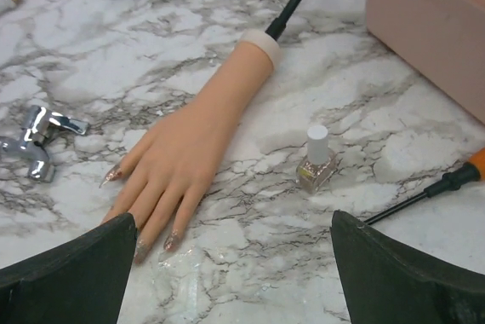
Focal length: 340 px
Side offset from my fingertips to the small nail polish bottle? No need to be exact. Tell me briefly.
Roughly 0.06 m to the right.
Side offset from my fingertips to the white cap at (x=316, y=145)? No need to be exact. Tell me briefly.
Roughly 0.06 m to the right.
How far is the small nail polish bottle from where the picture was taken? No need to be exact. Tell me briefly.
0.27 m.
